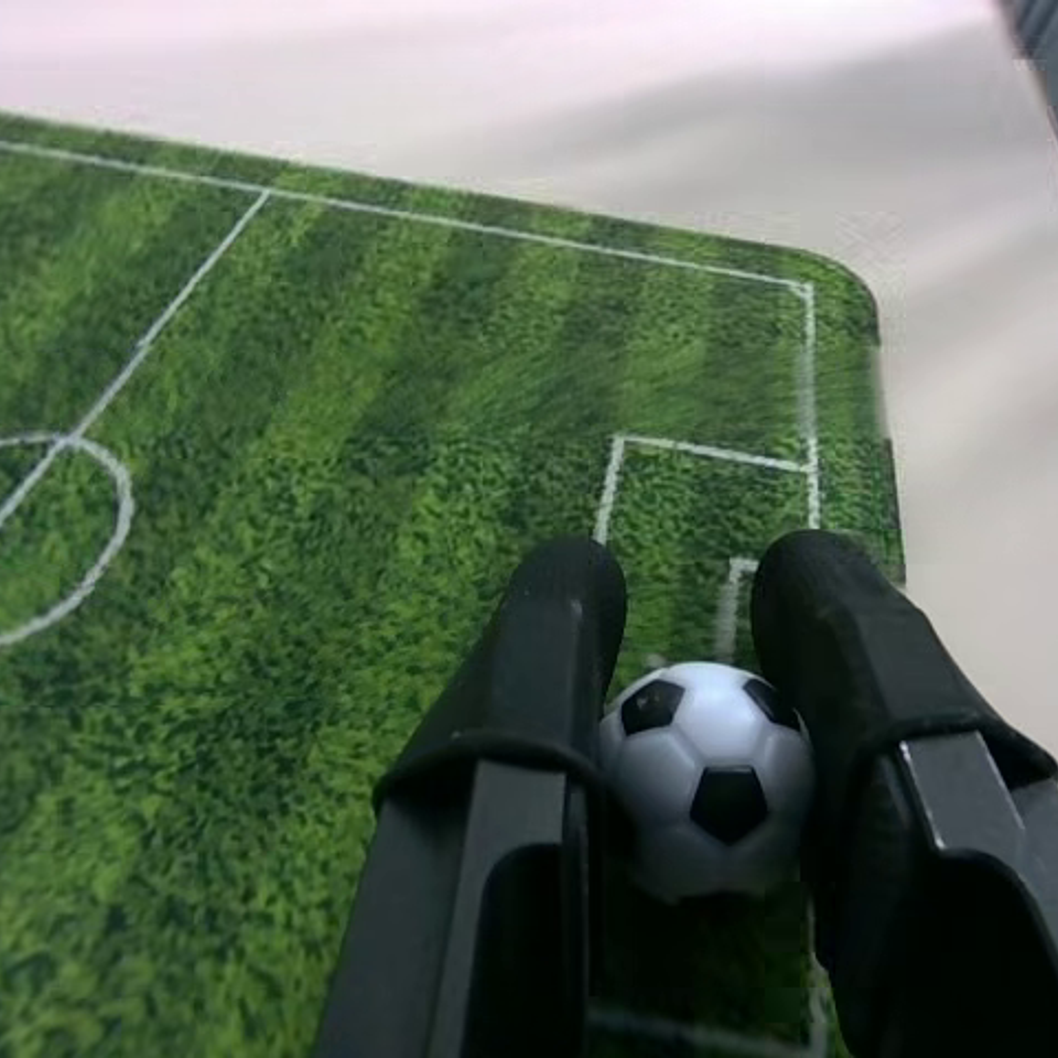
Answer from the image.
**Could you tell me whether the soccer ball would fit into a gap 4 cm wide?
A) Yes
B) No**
A

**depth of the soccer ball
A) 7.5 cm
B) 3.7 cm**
A

